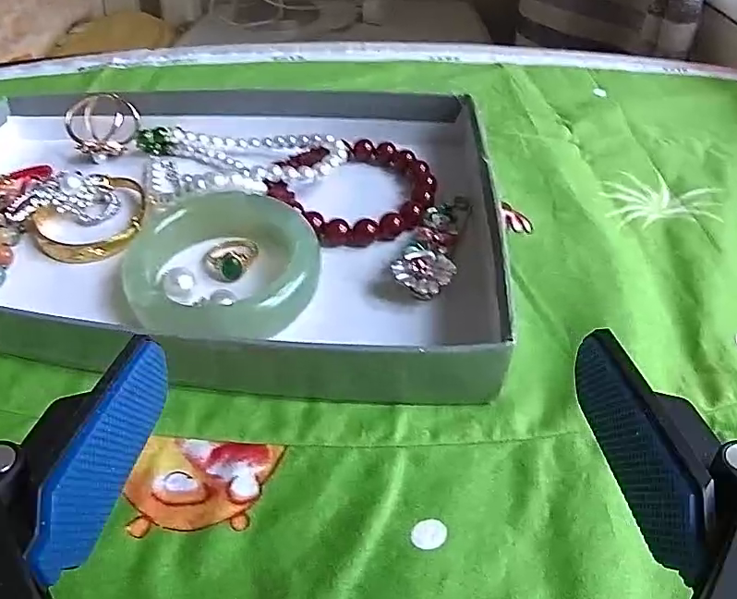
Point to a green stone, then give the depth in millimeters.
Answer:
(234,260), 226 millimeters

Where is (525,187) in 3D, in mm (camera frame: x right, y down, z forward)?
(79, -55, 275)

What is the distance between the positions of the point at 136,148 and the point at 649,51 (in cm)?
51.6

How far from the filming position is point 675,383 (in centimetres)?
18.6

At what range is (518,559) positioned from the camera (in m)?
0.148

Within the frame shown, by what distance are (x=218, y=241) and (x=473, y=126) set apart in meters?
0.134

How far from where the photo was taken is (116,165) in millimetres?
288

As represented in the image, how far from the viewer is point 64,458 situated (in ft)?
0.247

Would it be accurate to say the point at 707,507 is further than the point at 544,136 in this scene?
No

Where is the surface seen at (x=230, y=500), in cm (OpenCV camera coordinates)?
(-4.1, 6.2, 16.2)

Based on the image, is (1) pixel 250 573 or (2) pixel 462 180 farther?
(2) pixel 462 180

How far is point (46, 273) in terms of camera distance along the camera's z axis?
8.90 inches

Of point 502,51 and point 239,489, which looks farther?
point 502,51

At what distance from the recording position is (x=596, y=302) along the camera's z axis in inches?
8.51

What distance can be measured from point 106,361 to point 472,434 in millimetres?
125

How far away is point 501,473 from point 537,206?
0.141 meters

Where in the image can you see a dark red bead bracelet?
(369, 187)

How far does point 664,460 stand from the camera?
0.248ft

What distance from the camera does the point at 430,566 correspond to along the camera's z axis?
14.9 centimetres
